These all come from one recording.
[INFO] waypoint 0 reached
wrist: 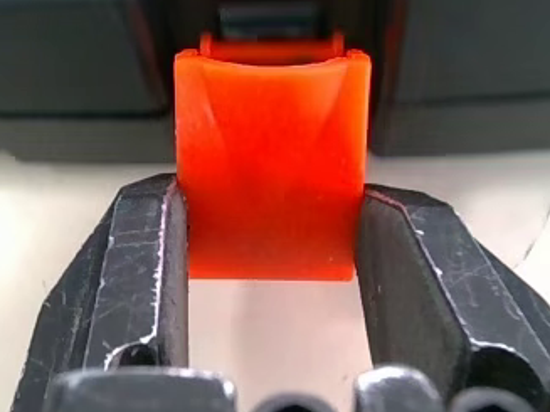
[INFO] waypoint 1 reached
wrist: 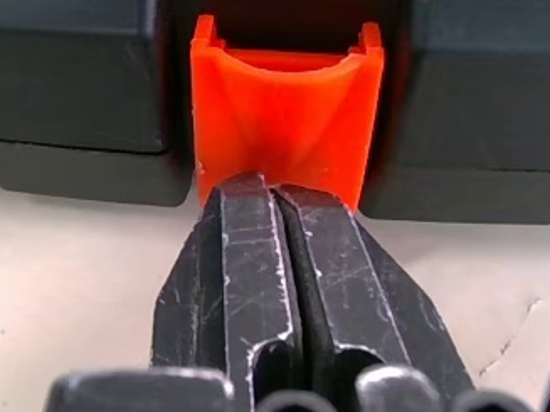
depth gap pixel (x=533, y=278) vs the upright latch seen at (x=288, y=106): 1.6in
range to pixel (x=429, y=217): 4.9in
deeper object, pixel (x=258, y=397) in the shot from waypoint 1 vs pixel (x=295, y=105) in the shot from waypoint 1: pixel (x=295, y=105) in the shot from waypoint 1
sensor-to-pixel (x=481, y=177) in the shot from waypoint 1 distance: 4.4in
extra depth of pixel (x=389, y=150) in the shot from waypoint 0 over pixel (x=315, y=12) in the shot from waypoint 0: 0.9in
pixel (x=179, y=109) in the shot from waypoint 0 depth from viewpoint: 3.8in
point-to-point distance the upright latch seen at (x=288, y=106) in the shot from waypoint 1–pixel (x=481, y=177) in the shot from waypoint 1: 1.5in
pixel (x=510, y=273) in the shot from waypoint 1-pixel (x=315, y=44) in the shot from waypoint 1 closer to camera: pixel (x=315, y=44) in the shot from waypoint 1
